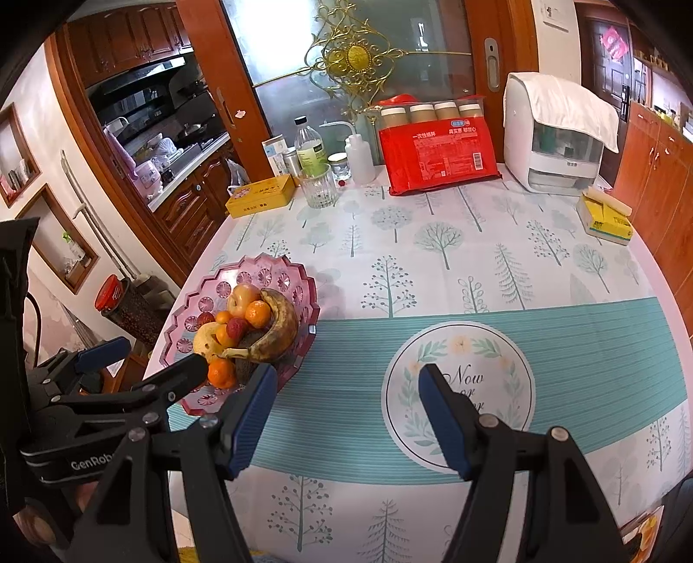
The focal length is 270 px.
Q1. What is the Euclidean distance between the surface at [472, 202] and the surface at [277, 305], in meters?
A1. 0.451 m

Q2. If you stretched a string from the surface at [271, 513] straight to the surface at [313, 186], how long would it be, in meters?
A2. 0.607 m

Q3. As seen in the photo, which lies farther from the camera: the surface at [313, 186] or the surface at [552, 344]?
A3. the surface at [313, 186]

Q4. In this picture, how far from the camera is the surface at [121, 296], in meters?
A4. 0.963 m

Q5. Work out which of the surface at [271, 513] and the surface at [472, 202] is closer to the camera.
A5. the surface at [271, 513]

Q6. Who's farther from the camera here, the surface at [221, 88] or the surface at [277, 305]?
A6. the surface at [221, 88]

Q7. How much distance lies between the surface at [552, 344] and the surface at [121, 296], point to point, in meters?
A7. 1.565 m

